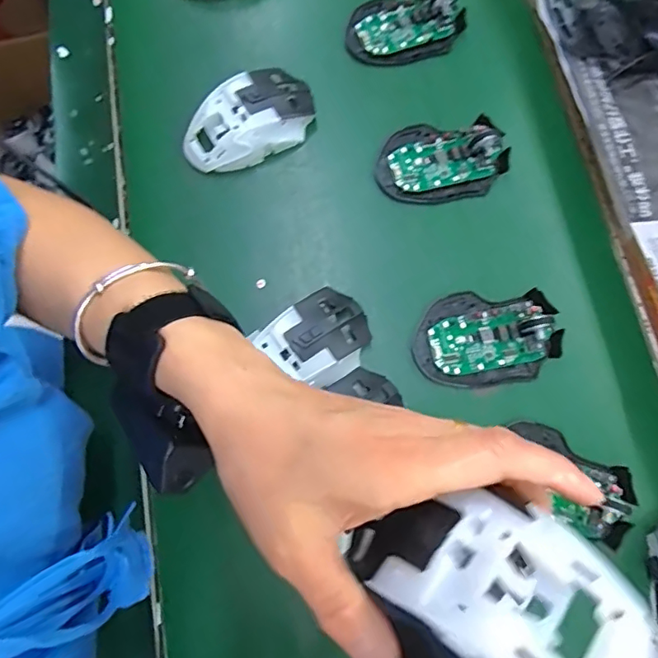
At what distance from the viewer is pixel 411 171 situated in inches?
17.05

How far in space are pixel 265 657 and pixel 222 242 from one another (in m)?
0.30

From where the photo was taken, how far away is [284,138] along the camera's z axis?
17.00 inches

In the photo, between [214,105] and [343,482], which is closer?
[343,482]

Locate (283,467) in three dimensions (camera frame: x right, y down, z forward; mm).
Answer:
(-16, 50, 196)

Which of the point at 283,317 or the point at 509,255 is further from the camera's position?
the point at 509,255

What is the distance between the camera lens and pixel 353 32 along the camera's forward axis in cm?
46.6

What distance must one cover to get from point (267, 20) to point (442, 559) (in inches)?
19.53

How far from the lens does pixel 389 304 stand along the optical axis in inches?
16.41

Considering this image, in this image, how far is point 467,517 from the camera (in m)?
0.19

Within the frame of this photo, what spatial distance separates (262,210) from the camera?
17.10 inches

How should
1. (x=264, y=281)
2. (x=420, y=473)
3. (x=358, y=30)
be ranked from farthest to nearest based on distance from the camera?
1. (x=358, y=30)
2. (x=264, y=281)
3. (x=420, y=473)

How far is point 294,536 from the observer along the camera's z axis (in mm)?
189

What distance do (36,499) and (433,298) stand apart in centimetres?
29.2

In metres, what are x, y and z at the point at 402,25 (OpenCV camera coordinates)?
(0.070, -0.287, 0.462)

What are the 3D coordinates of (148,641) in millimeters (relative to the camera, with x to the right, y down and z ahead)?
(-119, 207, 375)

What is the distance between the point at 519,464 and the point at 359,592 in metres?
0.07

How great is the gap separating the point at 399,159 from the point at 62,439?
322 mm

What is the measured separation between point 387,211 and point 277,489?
0.972ft

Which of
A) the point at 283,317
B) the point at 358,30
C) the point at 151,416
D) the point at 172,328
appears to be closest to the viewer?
the point at 172,328

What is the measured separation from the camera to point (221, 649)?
0.38 meters

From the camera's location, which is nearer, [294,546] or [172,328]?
[294,546]

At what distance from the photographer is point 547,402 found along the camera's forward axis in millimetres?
401
